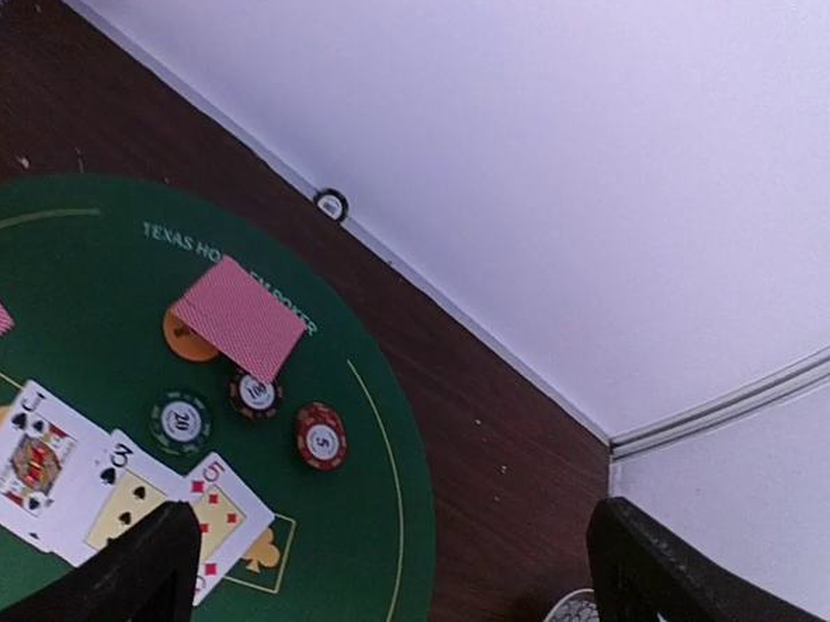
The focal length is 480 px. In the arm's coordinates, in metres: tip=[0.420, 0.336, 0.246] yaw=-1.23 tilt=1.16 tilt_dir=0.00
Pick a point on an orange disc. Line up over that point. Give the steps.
Orange disc: pixel (186, 341)
Going straight down, the gripper lands at: (169, 548)
Gap right in the picture ~ -0.013 m (measured in the arm's xy plane; from this camera angle, the point appears right of the landing spot)
Gap up in the picture ~ 0.143 m
Picture right, in the arm's axes = (cos(yaw), sin(yaw)) = (cos(-1.23), sin(-1.23)) = (0.334, -0.942)
Picture up, in the arm's axes = (-sin(yaw), cos(yaw)) = (0.942, 0.334)
Move = gap right * picture right + gap up * picture up = -0.013 * (0.334, -0.942) + 0.143 * (0.942, 0.334) = (0.130, 0.060) m
Goal = tip + move = (0.420, 0.336) + (0.130, 0.060) = (0.550, 0.396) m
Length of the move = sqrt(0.130**2 + 0.060**2) = 0.143 m
Lined up before the move (within 0.02 m)? 0.143 >= 0.02, so no
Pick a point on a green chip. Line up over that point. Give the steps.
Green chip: pixel (179, 417)
Going straight down, the gripper lands at: (169, 548)
Gap right in the picture ~ -0.008 m (measured in the arm's xy plane; from this camera angle, the point appears right of the landing spot)
Gap up in the picture ~ 0.086 m
Picture right, in the arm's axes = (cos(yaw), sin(yaw)) = (cos(-1.23), sin(-1.23)) = (0.334, -0.942)
Picture up, in the arm's axes = (-sin(yaw), cos(yaw)) = (0.942, 0.334)
Move = gap right * picture right + gap up * picture up = -0.008 * (0.334, -0.942) + 0.086 * (0.942, 0.334) = (0.078, 0.036) m
Goal = tip + move = (0.420, 0.336) + (0.078, 0.036) = (0.498, 0.372) m
Length of the move = sqrt(0.078**2 + 0.036**2) = 0.086 m
Lined up before the move (within 0.02 m)? 0.086 >= 0.02, so no
